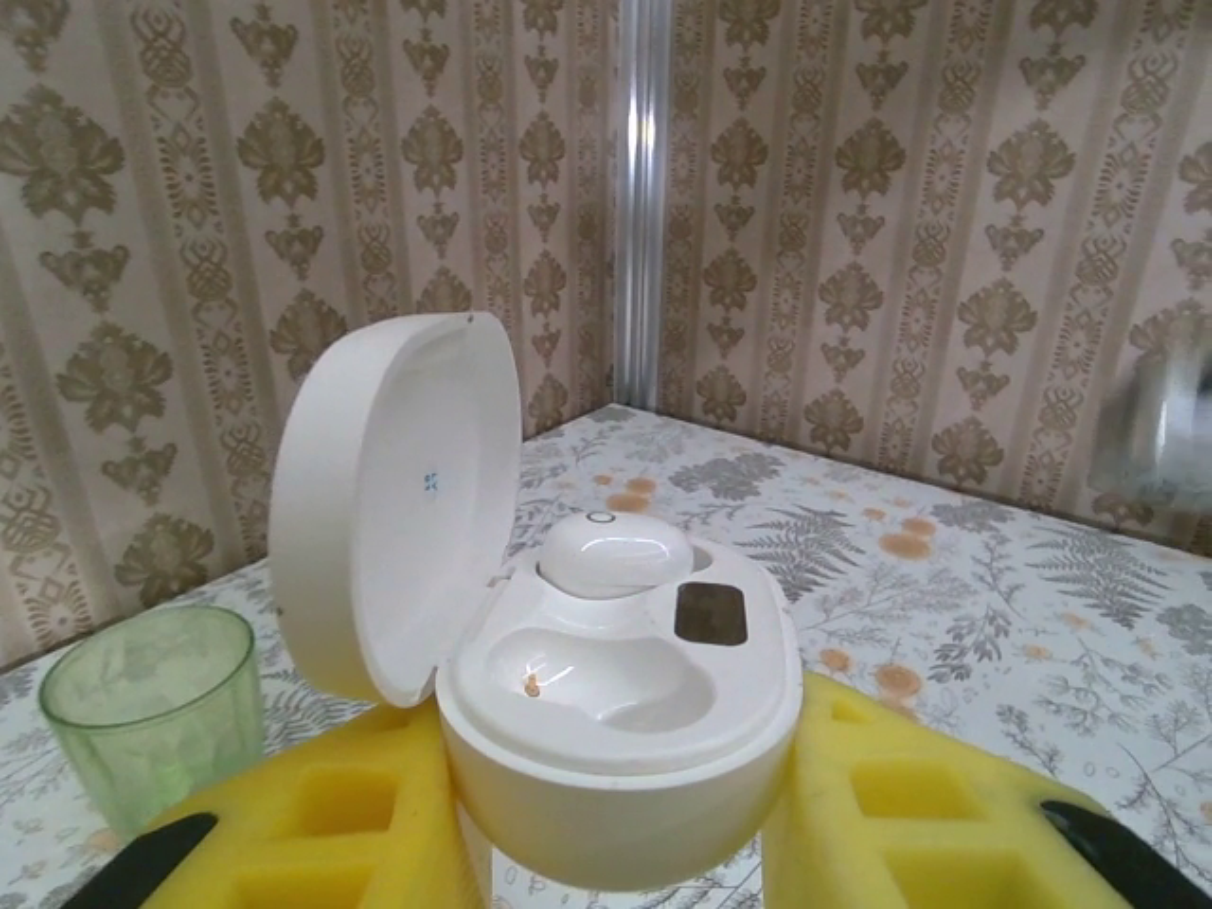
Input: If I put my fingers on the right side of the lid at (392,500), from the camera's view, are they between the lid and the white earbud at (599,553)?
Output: yes
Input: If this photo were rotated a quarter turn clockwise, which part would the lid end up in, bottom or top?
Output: top
